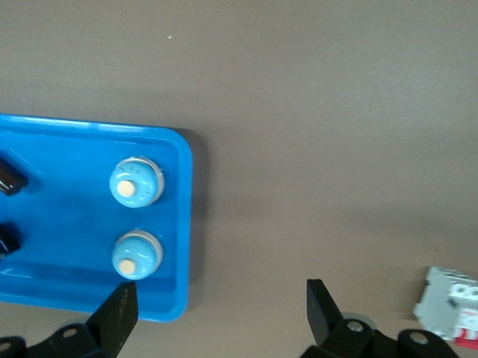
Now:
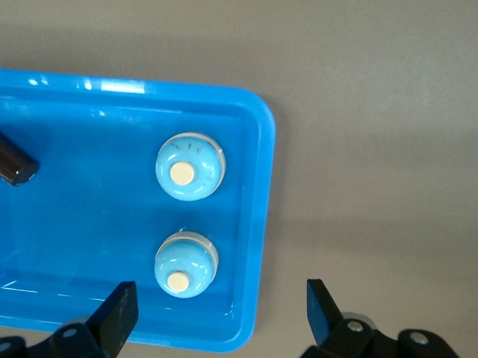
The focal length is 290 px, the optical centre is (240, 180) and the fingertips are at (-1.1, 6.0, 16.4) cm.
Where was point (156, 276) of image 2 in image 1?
[112, 262]
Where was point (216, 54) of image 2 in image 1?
[153, 100]
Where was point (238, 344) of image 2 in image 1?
[176, 316]
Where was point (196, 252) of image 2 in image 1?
[142, 245]
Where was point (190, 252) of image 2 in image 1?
[137, 245]
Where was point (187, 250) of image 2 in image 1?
[135, 244]
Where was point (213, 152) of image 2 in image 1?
[151, 172]
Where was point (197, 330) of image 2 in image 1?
[146, 305]
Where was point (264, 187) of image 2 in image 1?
[187, 198]
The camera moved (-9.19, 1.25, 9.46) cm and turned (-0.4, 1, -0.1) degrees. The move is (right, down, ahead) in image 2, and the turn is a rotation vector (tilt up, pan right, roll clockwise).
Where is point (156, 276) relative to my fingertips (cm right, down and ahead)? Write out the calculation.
Match in image 1: (112, 262)
Lens distortion: small
With the camera's turn undone = (112, 262) rotated by (0.4, -1, 0.1) degrees = (106, 260)
Disparity in x = 106 - 156 = -50 px
Pixels from centre = 106 - 240 = -134 px
Depth = (focal length × move right - pixels from centre × move ahead) / disparity = (290 × (-9.19) - (-134) × 9.46) / (-50) = (-2665.1 - (-1267.64)) / (-50) = -1397.46 / (-50) = 27.9 cm
Right of the camera ≈ -8.2 cm
Down from the camera ≈ 9.4 cm
Offset = (right, down, depth) - fingertips = (-8.2, 9.4, 27.9) - (-1.1, 6.0, 16.4) = (-7.1, 3.4, 11.5) cm
Between the fingers? no
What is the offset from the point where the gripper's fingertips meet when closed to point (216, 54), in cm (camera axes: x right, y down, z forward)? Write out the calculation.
Match in image 1: (153, 100)
Lens distortion: small
With the camera's turn undone = (153, 100) rotated by (0.4, -1, 0.1) degrees = (147, 97)
Disparity in x = 147 - 216 = -69 px
Pixels from centre = 147 - 240 = -93 px
Depth = (focal length × move right - pixels from centre × move ahead) / disparity = (290 × (-9.19) - (-93) × 9.46) / (-69) = (-2665.1 - (-879.78)) / (-69) = -1785.32 / (-69) = 25.9 cm
Right of the camera ≈ -2.1 cm
Down from the camera ≈ -11.4 cm
Offset = (right, down, depth) - fingertips = (-2.1, -11.4, 25.9) - (-1.1, 6.0, 16.4) = (-1.0, -17.4, 9.5) cm
Between the fingers? no
